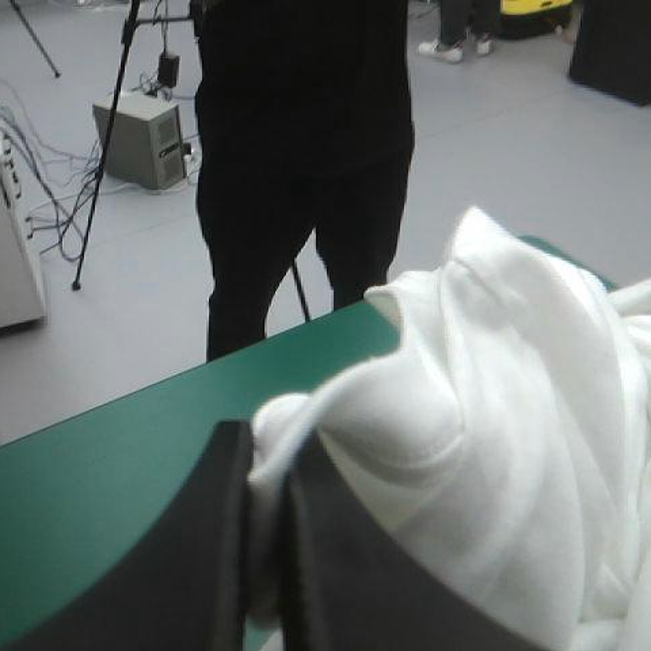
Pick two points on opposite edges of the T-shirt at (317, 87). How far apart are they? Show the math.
True span ≈ 36.2 cm
Endpoints: (201, 87), (408, 87)
Span in the image = 408 − 201 = 207 px
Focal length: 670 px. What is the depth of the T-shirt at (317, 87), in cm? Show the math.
Depth = focal length × true span ÷ span in the image = 670 × 36.2 ÷ 207 = 117.2 cm
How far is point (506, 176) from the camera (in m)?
2.671
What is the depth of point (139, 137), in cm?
270.4
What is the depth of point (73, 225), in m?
2.579
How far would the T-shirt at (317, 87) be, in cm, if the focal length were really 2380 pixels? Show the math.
Depth = focal length × true span ÷ span in the image = 2380 × 36.2 ÷ 207 = 416.2 cm
